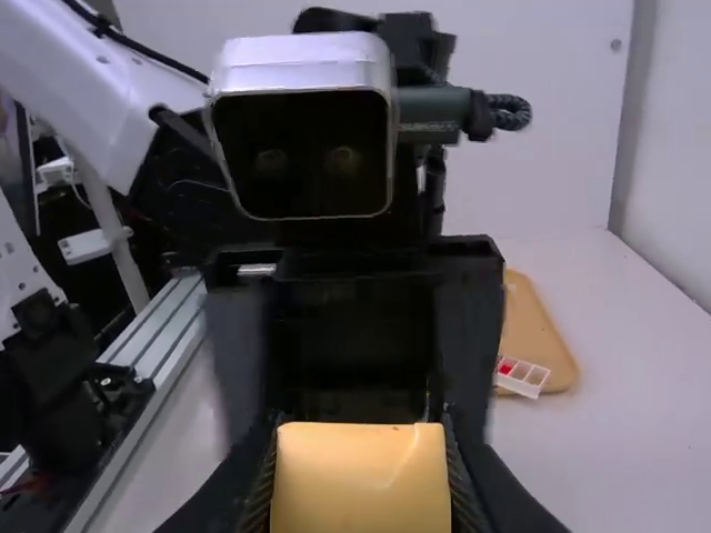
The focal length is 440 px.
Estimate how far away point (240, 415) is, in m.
0.108
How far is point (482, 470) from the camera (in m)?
0.070
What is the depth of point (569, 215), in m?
0.780
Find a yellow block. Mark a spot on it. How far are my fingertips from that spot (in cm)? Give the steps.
Where the fingertips would meet: pixel (360, 431), depth ~ 9.5 cm
Yellow block: pixel (353, 478), depth ~ 7.3 cm
Forward = object depth - fingertip depth = 7.3 - 9.5 = -2.2 cm
Right of the fingertips ~ -0.1 cm
Down from the fingertips ~ 0.0 cm
Straight-line distance = sqrt(forward**2 + right**2 + down**2) = sqrt((-2.2)**2 + (-0.1)**2 + 0.0**2) = 2.2 cm
